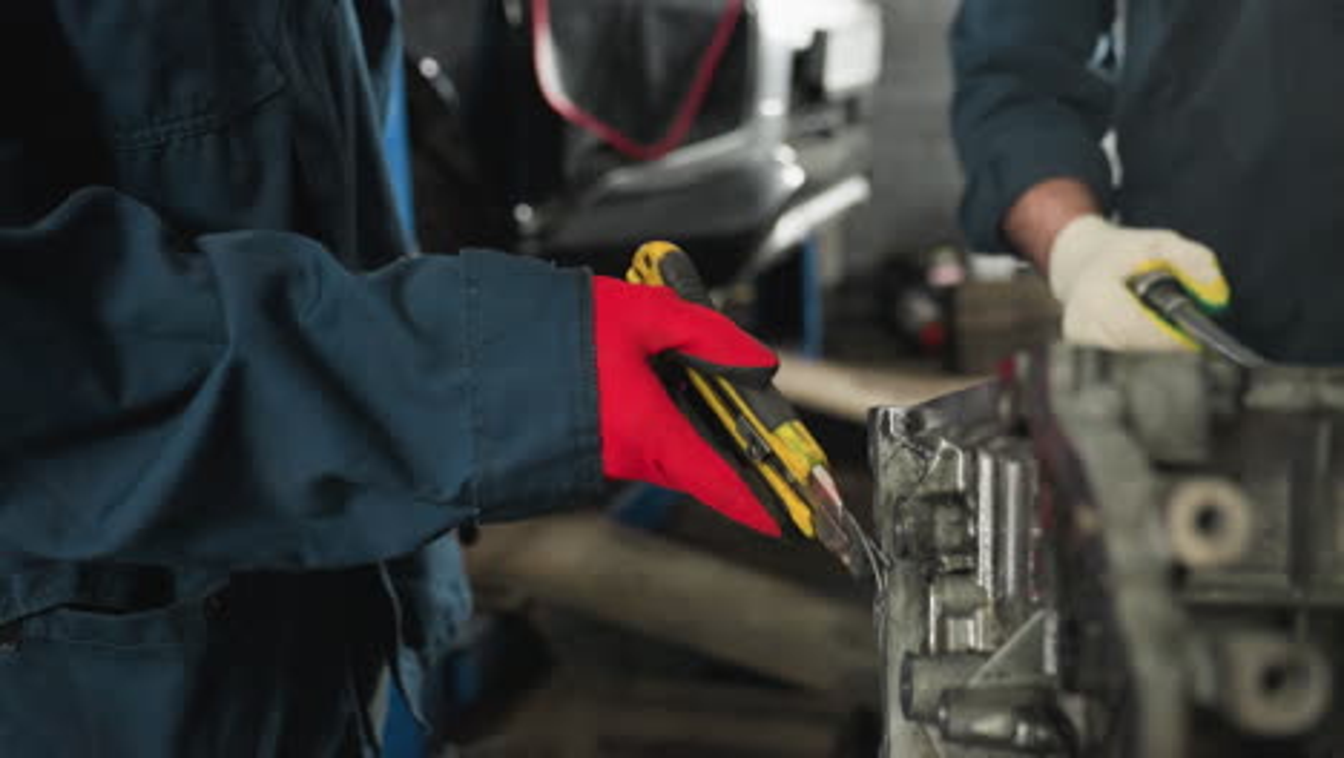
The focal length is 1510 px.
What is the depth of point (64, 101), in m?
0.74
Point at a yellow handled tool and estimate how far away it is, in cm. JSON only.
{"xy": [762, 432], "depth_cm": 72.9}
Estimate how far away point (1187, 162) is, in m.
1.04
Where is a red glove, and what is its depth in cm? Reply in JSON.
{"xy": [653, 409], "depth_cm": 71.1}
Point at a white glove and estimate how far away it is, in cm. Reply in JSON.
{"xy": [1109, 274], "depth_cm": 93.3}
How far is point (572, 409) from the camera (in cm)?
69.4
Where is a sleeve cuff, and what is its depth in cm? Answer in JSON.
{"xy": [529, 386], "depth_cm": 69.1}
